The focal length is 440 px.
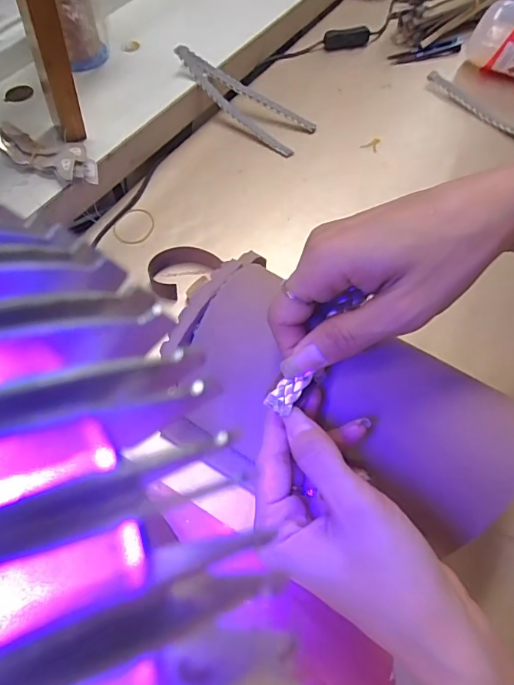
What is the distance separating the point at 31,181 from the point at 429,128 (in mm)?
455

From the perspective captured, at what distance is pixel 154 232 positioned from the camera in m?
0.452

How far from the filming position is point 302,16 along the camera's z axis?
670 mm

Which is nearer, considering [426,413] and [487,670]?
[487,670]

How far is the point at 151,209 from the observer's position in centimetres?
46.6

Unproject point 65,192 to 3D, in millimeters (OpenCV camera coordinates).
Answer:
(-195, -151, 425)

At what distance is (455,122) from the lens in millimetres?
563

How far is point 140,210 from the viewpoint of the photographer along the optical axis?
46.5cm

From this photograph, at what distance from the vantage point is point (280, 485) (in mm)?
221

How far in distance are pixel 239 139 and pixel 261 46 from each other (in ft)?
0.578

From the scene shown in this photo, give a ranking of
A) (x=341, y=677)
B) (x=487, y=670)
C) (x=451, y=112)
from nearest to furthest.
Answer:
(x=487, y=670), (x=341, y=677), (x=451, y=112)

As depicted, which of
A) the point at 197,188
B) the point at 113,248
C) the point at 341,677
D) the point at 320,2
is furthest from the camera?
the point at 320,2

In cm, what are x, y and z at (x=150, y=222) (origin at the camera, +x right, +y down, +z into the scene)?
(-11.6, -12.6, 45.8)

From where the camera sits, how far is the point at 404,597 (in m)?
0.182

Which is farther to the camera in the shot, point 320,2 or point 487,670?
point 320,2

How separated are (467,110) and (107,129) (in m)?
0.424

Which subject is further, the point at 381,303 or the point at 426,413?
the point at 426,413

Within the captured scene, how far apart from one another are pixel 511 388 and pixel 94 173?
436mm

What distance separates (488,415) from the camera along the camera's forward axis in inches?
9.69

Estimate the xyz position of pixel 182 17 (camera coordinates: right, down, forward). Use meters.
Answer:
(-0.120, -0.497, 0.680)

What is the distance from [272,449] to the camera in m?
0.226

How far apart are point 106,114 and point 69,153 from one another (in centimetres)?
10.5

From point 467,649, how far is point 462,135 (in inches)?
21.26
